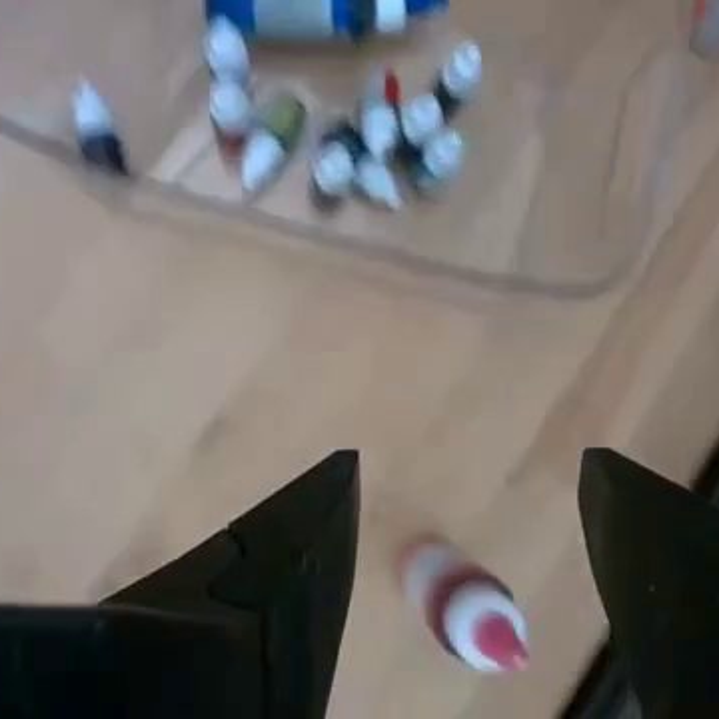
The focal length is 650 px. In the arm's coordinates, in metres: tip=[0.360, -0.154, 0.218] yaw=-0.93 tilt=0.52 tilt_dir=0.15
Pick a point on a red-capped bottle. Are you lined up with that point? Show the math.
Red-capped bottle: pixel (468, 612)
Where the gripper would land: (299, 453)
Offset right in the picture ~ 0.052 m
Offset up in the picture ~ -0.056 m
Picture right, in the arm's axes = (cos(yaw), sin(yaw)) = (cos(-0.93), sin(-0.93)) = (0.598, -0.802)
Picture up, in the arm's axes = (-sin(yaw), cos(yaw)) = (0.802, 0.598)
Move = offset right * picture right + offset up * picture up = 0.052 * (0.598, -0.802) + (-0.056) * (0.802, 0.598) = (-0.014, -0.075) m
New position = tip + move = (0.360, -0.154) + (-0.014, -0.075) = (0.346, -0.229) m
Distance to move = sqrt((-0.014)**2 + (-0.075)**2) = 0.076 m
Lined up (within 0.02 m)? 0.076 >= 0.02, so no
